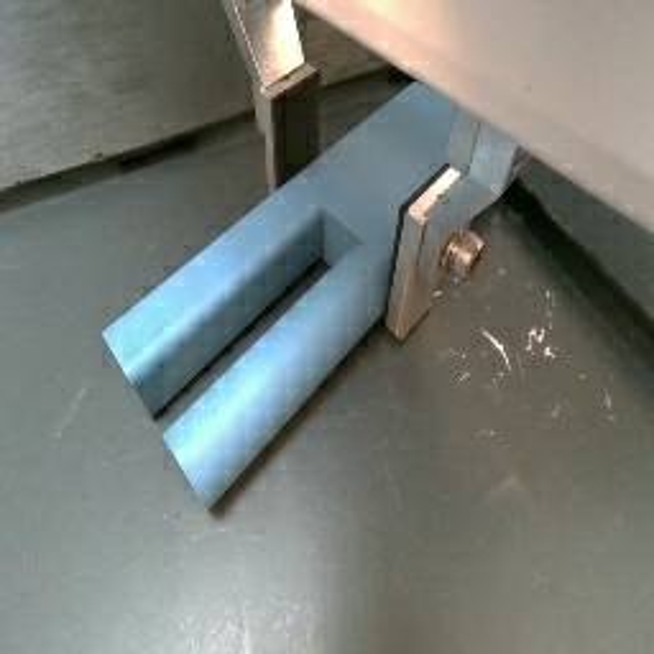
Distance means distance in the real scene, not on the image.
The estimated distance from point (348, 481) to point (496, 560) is 4 cm.
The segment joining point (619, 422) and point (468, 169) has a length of 8 cm.
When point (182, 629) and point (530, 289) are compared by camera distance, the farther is point (530, 289).
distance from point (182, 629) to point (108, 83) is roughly 17 cm
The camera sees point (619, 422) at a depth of 12 cm.
